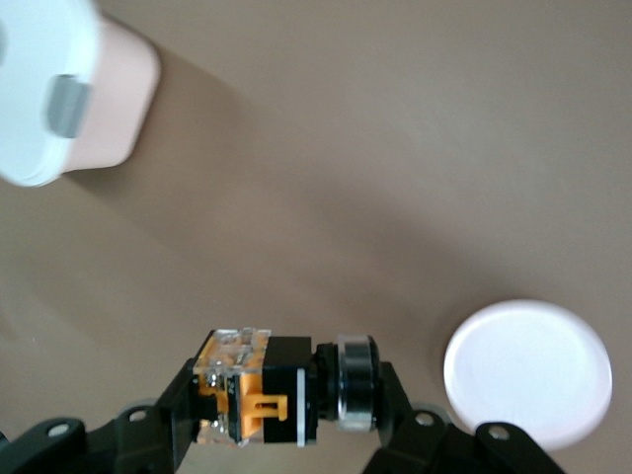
<question>Roughly how far is the switch at pixel (281, 387) from the plate at pixel (527, 373) in the actual scene? Use cm. A rough figure will do. Format: JSON</question>
<answer>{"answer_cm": 46}</answer>
<question>Which is further off, the switch at pixel (281, 387) or the plate at pixel (527, 373)? Format: JSON</question>
<answer>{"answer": "plate"}</answer>
<question>Which lies at a shorter distance from the camera: the spot at (502, 341) or the spot at (442, 436)? Format: JSON</question>
<answer>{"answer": "spot at (442, 436)"}</answer>
<question>ok so the spot at (265, 47) and the spot at (23, 261), which one is further away from the camera in this shot
Format: JSON</question>
<answer>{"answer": "spot at (23, 261)"}</answer>
<question>Could you estimate how far the spot at (539, 61) is from the camera? Use cm. A rough figure will do. Format: JSON</question>
<answer>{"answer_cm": 42}</answer>
<question>Give me the range from the camera to the spot at (250, 217). Use cm. A rough figure will do. Format: JSON</question>
<answer>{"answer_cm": 55}</answer>
